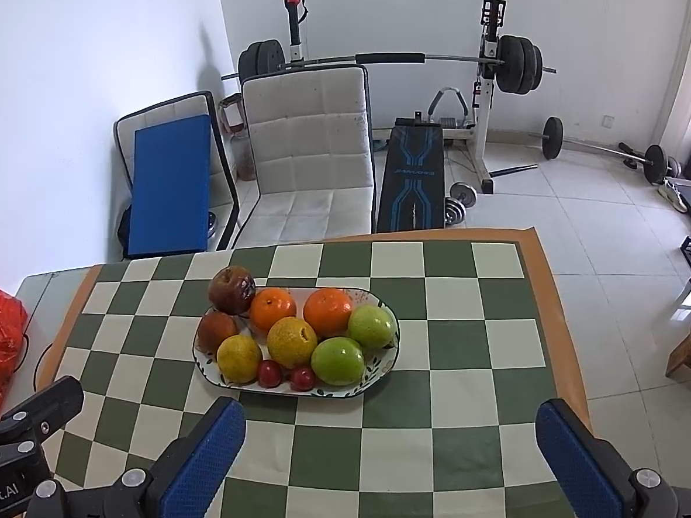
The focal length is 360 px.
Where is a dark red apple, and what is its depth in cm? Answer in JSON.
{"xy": [231, 293], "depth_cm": 43.4}
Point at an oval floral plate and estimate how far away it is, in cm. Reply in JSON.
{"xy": [380, 361], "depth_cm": 43.7}
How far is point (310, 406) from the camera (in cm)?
41.8
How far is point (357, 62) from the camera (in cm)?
150.3
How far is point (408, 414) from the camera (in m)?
0.411
